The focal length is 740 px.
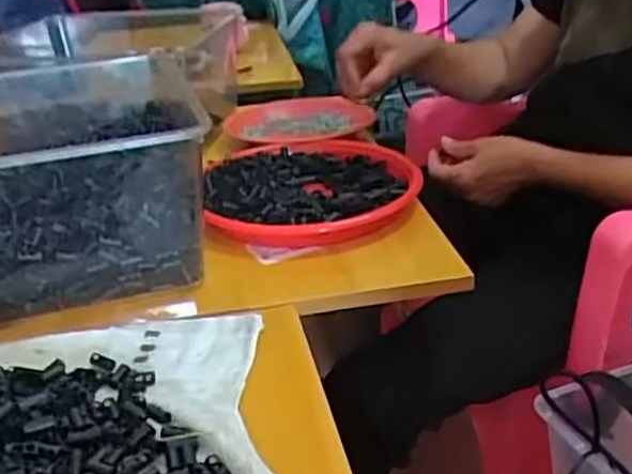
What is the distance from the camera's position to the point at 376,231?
69.6 cm

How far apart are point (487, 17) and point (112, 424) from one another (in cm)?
201.0

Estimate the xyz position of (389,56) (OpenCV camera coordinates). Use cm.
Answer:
(8.5, -20.8, 86.1)

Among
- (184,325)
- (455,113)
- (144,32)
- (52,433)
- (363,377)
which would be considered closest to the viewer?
(52,433)

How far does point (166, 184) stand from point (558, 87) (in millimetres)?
520

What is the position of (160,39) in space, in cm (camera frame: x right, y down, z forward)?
(-31.1, -39.7, 152.3)

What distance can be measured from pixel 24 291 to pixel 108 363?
0.110 metres

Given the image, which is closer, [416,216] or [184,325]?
[184,325]

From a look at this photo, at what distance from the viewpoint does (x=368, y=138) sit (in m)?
0.905

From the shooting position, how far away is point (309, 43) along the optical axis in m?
1.790

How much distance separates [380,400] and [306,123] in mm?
427

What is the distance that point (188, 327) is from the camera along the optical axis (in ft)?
1.890

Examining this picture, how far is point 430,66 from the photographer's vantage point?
0.923m

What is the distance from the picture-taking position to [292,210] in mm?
715

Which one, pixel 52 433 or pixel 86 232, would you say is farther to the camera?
pixel 86 232

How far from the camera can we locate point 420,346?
0.718 m

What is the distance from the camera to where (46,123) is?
941mm

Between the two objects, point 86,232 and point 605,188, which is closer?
point 86,232

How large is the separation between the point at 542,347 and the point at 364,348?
0.590 feet

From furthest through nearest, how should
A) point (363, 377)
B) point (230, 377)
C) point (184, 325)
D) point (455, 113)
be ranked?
point (455, 113), point (363, 377), point (184, 325), point (230, 377)

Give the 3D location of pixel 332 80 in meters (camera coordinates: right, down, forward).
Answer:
(0.042, -0.406, 1.952)

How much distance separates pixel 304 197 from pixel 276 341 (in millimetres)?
176

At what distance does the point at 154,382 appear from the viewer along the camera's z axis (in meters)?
0.519
